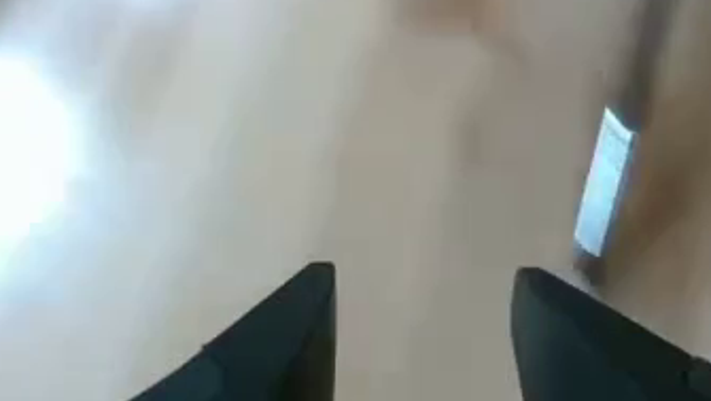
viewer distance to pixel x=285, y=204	234 millimeters
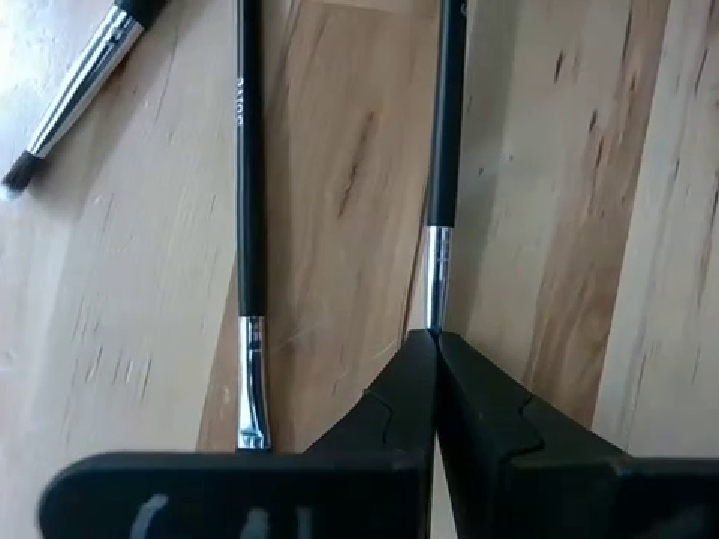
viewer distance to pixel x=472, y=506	73 millimeters
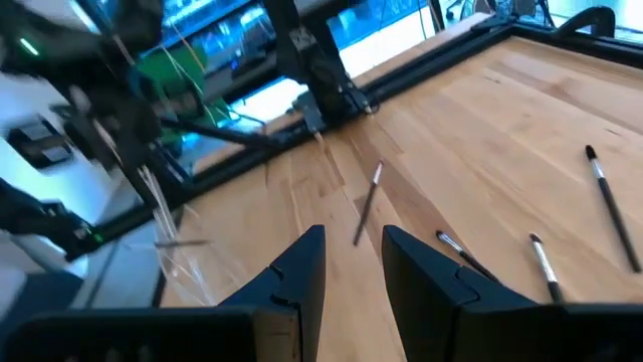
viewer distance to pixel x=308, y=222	464 millimeters
